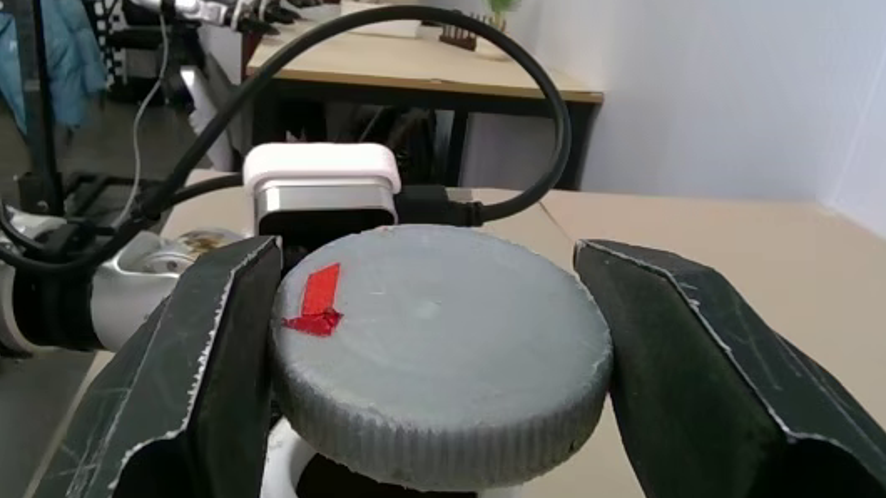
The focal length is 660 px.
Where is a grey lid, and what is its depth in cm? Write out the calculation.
Position in the image: (460, 373)
Edges: (275, 350), (611, 365)
Span in the image = √((611 − 275)² + (365 − 350)²) = 336 px
Physical span ≈ 4.2 cm
Distance = focal length × physical span / span in the image = 660 × 4.2 / 336 = 8.2 cm
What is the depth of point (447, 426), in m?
0.073
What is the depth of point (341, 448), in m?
0.076
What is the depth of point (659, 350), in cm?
7.8
